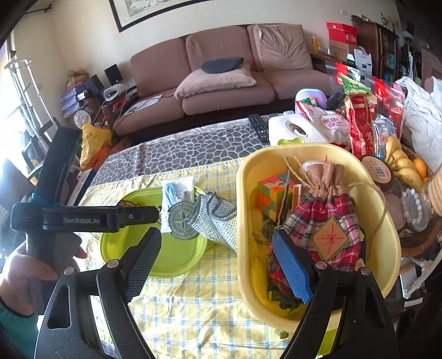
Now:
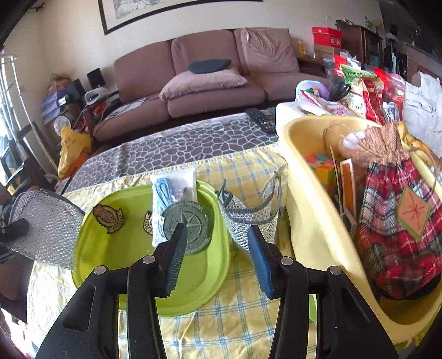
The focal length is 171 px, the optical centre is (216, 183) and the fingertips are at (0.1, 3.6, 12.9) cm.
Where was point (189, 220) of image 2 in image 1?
[186, 215]
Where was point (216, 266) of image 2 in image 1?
[199, 249]
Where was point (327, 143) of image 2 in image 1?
[288, 167]
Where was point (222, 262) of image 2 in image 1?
[201, 248]
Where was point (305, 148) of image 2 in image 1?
[269, 170]
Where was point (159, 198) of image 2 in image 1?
[167, 198]
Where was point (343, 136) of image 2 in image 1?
[300, 164]
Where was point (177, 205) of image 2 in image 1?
[179, 204]
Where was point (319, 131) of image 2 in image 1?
[282, 158]
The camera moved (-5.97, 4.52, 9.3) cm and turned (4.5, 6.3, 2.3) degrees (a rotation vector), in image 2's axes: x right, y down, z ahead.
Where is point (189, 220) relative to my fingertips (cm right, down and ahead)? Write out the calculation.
Match in image 1: (186, 215)
Lens distortion: small
Without the rotation = (186, 215) rotated by (-4.5, -6.3, -2.3) degrees = (167, 232)
Parallax in x = 167 − 189 = -22 px
Pixels from centre = 167 − 216 = -49 px
Depth = (focal length × move right − pixels from centre × move ahead) ÷ parallax = (171 × (-5.97) − (-49) × 9.3) ÷ (-22) = (-1020.87 − (-455.7)) ÷ (-22) = -565.17 ÷ (-22) = 25.7 cm
Right of the camera ≈ -4.3 cm
Down from the camera ≈ 5.6 cm
From the fingertips = (right, down, depth) − fingertips = (-4.3, 5.6, 25.7) − (0.1, 3.6, 12.9) = (-4.4, 2.0, 12.8) cm
Between the fingers? no
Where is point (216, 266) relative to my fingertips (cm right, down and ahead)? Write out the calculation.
Match in image 1: (199, 249)
Lens distortion: small
Without the rotation = (199, 249) rotated by (-4.5, -6.3, -2.3) degrees = (182, 267)
Parallax in x = 182 − 216 = -34 px
Pixels from centre = 182 − 216 = -34 px
Depth = (focal length × move right − pixels from centre × move ahead) ÷ parallax = (171 × (-5.97) − (-34) × 9.3) ÷ (-34) = (-1020.87 − (-316.2)) ÷ (-34) = -704.67 ÷ (-34) = 20.7 cm
Right of the camera ≈ -0.1 cm
Down from the camera ≈ 11.0 cm
From the fingertips = (right, down, depth) − fingertips = (-0.1, 11.0, 20.7) − (0.1, 3.6, 12.9) = (-0.2, 7.4, 7.8) cm
Between the fingers? no
